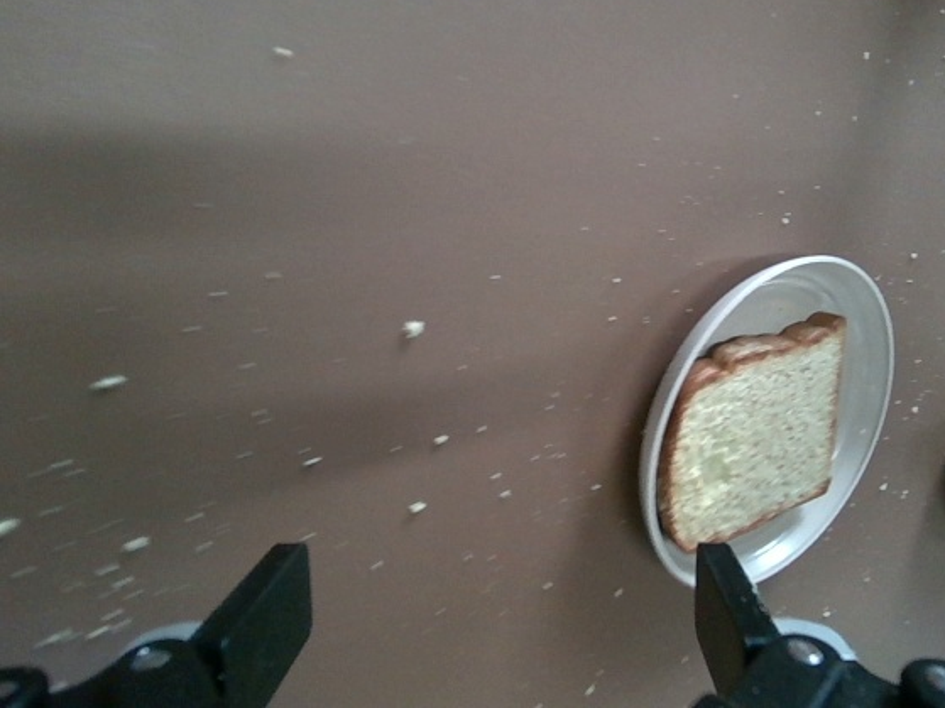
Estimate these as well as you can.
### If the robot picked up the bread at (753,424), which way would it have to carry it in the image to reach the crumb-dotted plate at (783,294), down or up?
up

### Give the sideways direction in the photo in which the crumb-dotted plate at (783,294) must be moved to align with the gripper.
left

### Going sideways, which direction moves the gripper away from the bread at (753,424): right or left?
left

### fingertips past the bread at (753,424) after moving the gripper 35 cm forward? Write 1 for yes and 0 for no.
1

